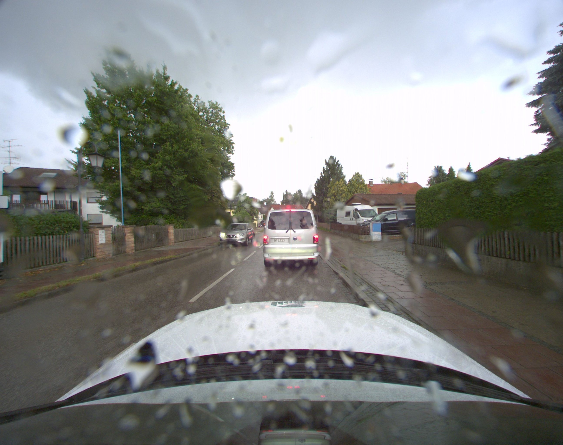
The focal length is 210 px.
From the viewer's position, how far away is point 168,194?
14892mm

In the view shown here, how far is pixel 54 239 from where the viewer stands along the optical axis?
741cm

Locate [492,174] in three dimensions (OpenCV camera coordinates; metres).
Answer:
(4.67, -1.03, 4.76)

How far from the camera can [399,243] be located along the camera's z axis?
11.7 m

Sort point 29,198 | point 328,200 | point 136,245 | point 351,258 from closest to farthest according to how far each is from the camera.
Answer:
point 351,258 → point 136,245 → point 328,200 → point 29,198

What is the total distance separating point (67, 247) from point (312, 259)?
30.0ft

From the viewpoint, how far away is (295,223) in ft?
22.0

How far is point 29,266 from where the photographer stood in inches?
262

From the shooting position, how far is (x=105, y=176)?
13.7 metres

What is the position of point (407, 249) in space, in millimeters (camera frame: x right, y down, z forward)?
(4772, 1087, 8231)

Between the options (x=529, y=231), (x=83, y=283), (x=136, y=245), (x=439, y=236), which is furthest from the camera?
(x=136, y=245)

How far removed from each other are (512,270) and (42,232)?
13225 mm

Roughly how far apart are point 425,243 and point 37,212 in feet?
44.5

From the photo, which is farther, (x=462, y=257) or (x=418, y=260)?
(x=418, y=260)

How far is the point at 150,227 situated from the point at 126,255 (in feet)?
10.3

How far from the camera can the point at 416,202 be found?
8.26m

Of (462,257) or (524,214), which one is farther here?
(462,257)

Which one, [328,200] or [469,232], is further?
[328,200]

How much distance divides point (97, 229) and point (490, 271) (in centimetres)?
1343

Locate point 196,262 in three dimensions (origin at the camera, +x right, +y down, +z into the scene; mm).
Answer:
(-3558, 1628, 8391)

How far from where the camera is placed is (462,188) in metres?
5.62

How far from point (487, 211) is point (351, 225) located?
38.8ft

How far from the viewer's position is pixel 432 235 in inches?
269
